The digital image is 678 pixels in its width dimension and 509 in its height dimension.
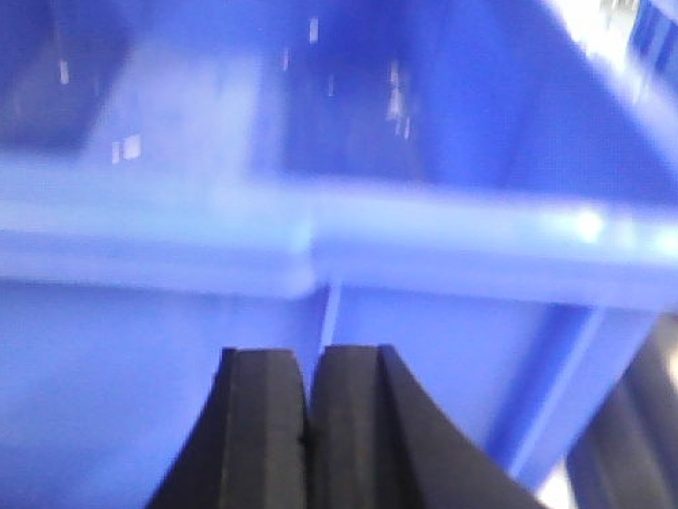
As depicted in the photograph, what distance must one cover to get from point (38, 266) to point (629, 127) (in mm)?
177

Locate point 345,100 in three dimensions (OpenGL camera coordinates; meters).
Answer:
(0.006, 0.128, -0.552)

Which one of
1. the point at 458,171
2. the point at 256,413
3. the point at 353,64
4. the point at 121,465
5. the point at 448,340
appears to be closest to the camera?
the point at 256,413

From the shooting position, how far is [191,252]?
0.151 m

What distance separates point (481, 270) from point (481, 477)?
0.289 ft

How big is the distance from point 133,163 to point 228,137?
0.074 metres

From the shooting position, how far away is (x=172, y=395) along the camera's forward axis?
205mm

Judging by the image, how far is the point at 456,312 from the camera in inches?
7.35

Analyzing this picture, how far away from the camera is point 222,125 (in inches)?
19.73

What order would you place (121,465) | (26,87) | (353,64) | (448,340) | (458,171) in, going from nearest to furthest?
1. (448,340)
2. (121,465)
3. (458,171)
4. (26,87)
5. (353,64)

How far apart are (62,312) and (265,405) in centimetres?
11.1

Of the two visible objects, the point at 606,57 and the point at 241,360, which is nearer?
the point at 241,360

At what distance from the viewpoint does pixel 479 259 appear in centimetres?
16.0

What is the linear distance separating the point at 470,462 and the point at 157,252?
0.304ft

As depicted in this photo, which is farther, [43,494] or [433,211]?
[43,494]

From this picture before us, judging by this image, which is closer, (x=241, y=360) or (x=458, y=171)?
(x=241, y=360)

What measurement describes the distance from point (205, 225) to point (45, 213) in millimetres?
36

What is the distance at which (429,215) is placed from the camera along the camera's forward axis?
162 millimetres

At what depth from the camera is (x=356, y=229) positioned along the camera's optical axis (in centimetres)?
15.7

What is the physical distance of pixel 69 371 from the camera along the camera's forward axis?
199 mm

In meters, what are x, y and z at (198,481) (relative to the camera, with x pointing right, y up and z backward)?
(-0.016, -0.026, -0.079)

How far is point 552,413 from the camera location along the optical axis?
22.0 centimetres

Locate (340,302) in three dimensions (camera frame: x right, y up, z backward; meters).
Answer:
(0.000, -0.013, -0.177)
